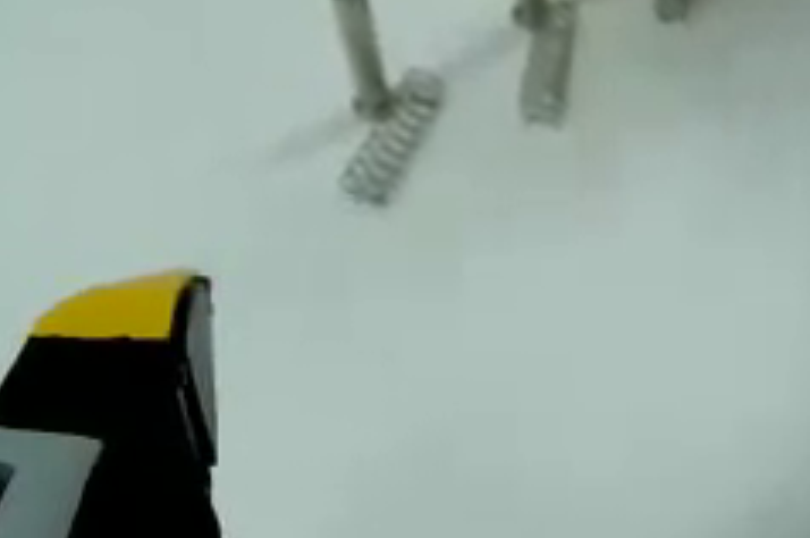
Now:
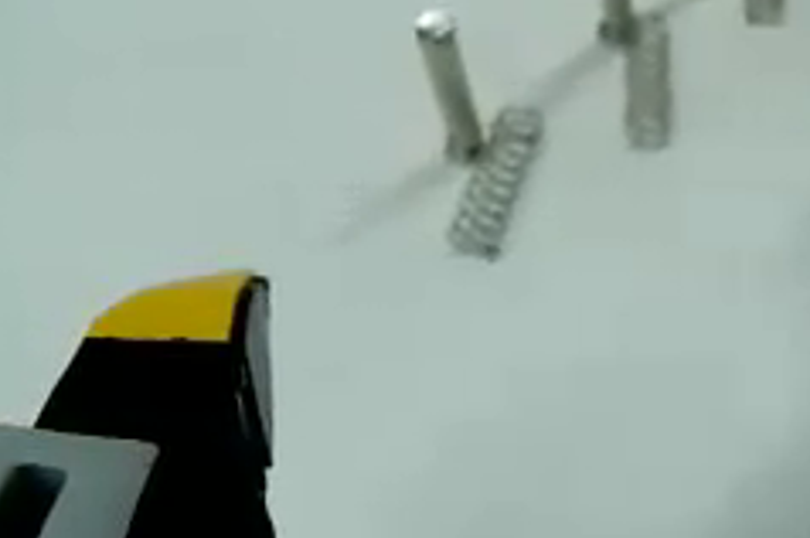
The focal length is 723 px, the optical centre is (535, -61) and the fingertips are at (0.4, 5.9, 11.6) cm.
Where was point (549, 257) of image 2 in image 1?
[440, 215]
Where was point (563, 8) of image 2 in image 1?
out of view
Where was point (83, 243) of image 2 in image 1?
[21, 170]
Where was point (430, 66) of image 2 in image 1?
[341, 23]
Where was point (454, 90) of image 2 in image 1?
[364, 49]
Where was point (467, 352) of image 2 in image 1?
[346, 290]
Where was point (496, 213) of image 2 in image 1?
[390, 167]
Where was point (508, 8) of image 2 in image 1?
out of view
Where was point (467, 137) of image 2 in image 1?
[374, 95]
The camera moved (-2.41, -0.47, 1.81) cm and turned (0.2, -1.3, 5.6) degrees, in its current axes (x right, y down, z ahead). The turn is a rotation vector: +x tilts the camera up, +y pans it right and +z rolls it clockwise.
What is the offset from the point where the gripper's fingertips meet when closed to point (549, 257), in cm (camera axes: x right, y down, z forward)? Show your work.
In image 1: (440, 215)
Lens distortion: too large to triangulate
Depth ~ 20.3 cm
Right of the camera ~ 0.4 cm
Down from the camera ~ 9.6 cm
Offset = (right, down, depth) - fingertips = (0.4, 9.6, 20.3) - (0.4, 5.9, 11.6) = (0.0, 3.7, 8.7) cm
Between the fingers? no
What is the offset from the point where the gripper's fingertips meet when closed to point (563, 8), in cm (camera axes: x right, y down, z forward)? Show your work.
In image 1: out of view, so can't triangulate
Depth ~ 29.6 cm
Right of the camera = (x - centre x) * depth / focal length = (563 - 535) * 29.6 / 723 = 1.1 cm
Down from the camera = (y - centre y) * depth / focal length = (8 - (-61)) * 29.6 / 723 = 2.8 cm
Offset = (right, down, depth) - fingertips = (1.1, 2.8, 29.6) - (0.4, 5.9, 11.6) = (0.7, -3.1, 18.0) cm
Between the fingers? no
